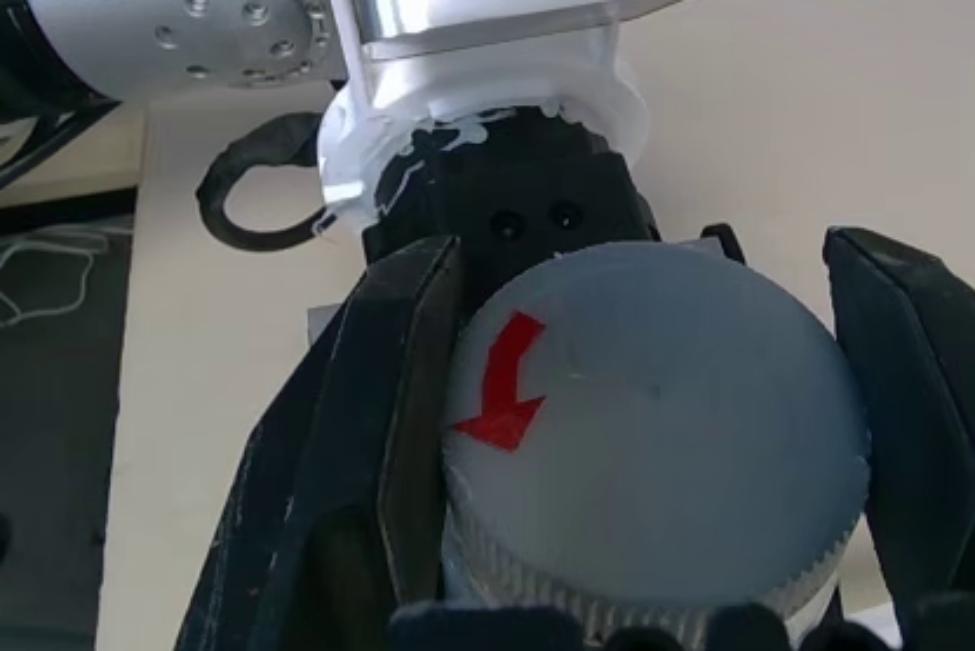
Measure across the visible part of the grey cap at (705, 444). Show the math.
Physical size ≈ 4.6 cm
Edges: (442, 450), (865, 441)
Size in pixels = √((865 - 442)² + (450 - 441)²) = 423 px
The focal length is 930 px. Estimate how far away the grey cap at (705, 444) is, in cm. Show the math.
Depth = focal length × physical size / size in pixels = 930 × 4.6 / 423 = 10.1 cm
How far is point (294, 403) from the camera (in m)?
0.088
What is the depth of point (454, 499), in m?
0.095
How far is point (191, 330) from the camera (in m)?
0.372
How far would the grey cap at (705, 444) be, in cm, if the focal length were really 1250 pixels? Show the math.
Depth = focal length × physical size / size in pixels = 1250 × 4.6 / 423 = 13.6 cm
